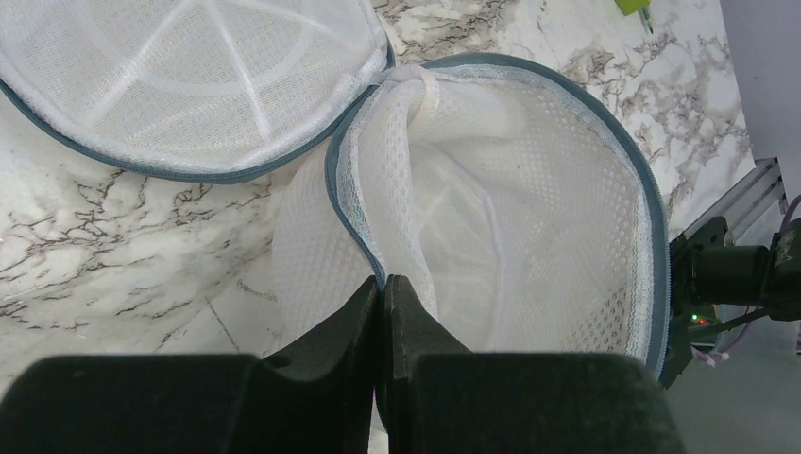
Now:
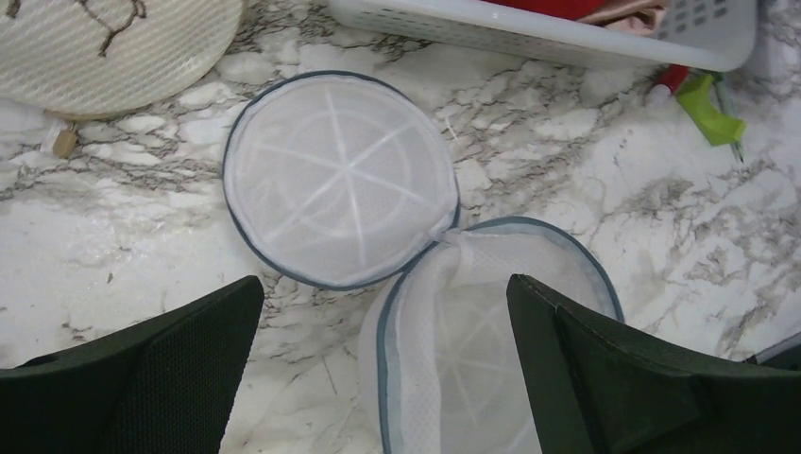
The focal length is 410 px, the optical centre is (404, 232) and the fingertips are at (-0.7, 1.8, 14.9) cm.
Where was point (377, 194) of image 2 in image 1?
[262, 25]
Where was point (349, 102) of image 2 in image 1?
out of view
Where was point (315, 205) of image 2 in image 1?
[160, 50]
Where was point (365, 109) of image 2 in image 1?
out of view
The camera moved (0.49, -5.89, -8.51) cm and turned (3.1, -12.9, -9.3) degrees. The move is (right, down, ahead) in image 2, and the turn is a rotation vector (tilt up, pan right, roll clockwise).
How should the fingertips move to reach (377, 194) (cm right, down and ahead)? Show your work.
In image 1: (262, 25)
Lens distortion: small
Without the rotation = (262, 25) rotated by (-3.1, 12.9, 9.3) degrees = (392, 48)
Disparity in y = 48 - 194 = -146 px
Pixels from centre = 48 - 232 = -184 px
Depth = (focal length * move down - pixels from centre * move ahead) / disparity = (410 * (-5.89) - (-184) * (-8.51)) / (-146) = (-2414.9 - 1565.84) / (-146) = -3980.74 / (-146) = 27.3 cm
Right of the camera = (x - centre x) * depth / focal length = (377 - 404) * 27.3 / 410 = -1.8 cm
Down from the camera = (y - centre y) * depth / focal length = (194 - 232) * 27.3 / 410 = -2.5 cm
Offset = (right, down, depth) - fingertips = (-1.8, -2.5, 27.3) - (-0.7, 1.8, 14.9) = (-1.1, -4.3, 12.4) cm
Would the fingertips close on that exact spot? no
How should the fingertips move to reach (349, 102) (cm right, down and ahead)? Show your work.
In image 1: out of view, so can't triangulate
Estimated depth: about 29.8 cm
Right of the camera = (x - centre x) * depth / focal length = (349 - 404) * 29.8 / 410 = -4.0 cm
Down from the camera = (y - centre y) * depth / focal length = (102 - 232) * 29.8 / 410 = -9.4 cm
Offset = (right, down, depth) - fingertips = (-4.0, -9.4, 29.8) - (-0.7, 1.8, 14.9) = (-3.3, -11.2, 14.9) cm
Would the fingertips close on that exact spot? no
